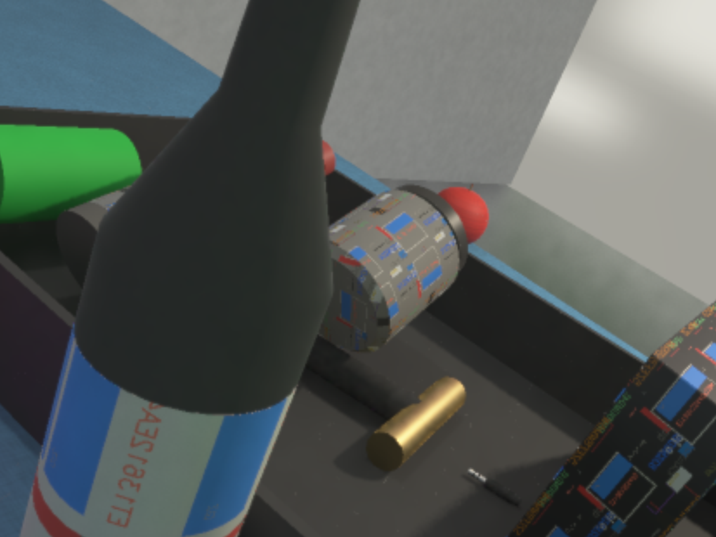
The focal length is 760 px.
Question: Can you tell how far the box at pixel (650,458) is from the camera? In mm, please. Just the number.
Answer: 373

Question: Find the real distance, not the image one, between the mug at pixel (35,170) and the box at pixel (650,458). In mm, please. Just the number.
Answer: 421

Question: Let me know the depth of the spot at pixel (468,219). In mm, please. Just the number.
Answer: 895

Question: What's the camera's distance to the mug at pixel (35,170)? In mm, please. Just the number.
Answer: 522

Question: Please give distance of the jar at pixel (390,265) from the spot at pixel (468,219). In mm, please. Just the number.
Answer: 413

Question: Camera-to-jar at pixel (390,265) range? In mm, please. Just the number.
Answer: 501

